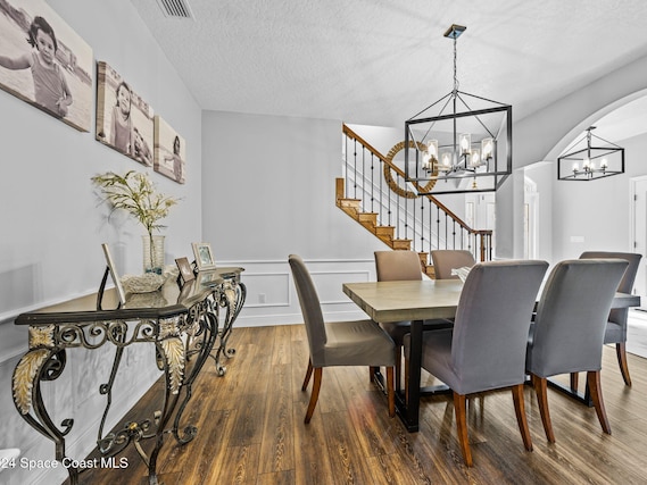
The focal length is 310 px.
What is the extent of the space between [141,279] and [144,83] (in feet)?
5.67

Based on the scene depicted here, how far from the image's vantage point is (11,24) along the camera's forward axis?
1.22 meters

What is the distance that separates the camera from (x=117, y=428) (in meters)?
1.96

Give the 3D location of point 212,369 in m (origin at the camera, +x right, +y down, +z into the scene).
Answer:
(-0.98, 1.13, 2.81)

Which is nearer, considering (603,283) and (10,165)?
(10,165)

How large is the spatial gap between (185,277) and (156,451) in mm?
940

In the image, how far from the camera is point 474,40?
2.54m

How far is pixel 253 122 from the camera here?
4.19m

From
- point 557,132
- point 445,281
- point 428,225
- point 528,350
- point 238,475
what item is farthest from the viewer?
point 428,225

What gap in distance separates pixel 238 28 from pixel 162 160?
48.1 inches

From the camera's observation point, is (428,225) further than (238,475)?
Yes

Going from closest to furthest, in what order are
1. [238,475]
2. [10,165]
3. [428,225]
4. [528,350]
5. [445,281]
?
[10,165] < [238,475] < [528,350] < [445,281] < [428,225]

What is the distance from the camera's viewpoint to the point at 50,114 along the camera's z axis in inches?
56.9

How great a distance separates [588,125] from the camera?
133 inches

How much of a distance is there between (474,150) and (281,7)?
1.77m

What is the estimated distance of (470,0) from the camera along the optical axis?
82.6 inches

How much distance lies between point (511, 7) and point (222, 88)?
279cm

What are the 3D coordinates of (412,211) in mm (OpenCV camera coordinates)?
(1744, -600, 5998)

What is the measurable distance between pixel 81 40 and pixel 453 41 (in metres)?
2.58

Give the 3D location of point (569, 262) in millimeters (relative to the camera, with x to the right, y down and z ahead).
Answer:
(1301, 108, 1583)

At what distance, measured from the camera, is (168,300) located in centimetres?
144

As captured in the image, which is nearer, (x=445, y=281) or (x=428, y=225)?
(x=445, y=281)

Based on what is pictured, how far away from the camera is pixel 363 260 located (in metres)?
4.34
